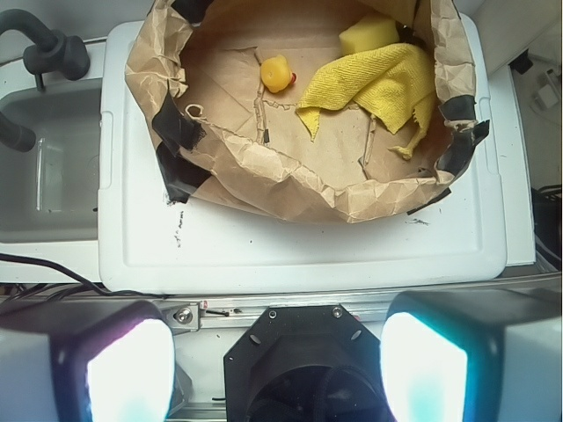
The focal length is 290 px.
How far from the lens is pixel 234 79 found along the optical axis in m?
0.289

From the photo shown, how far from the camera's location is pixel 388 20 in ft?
0.812

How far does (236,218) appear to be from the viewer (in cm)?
28.1

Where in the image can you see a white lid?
[300,251]

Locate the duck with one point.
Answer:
(275,73)

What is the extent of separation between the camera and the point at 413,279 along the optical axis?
27.4 cm

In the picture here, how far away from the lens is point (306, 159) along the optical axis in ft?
0.913

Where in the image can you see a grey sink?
(43, 167)

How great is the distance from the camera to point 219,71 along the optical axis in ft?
0.950
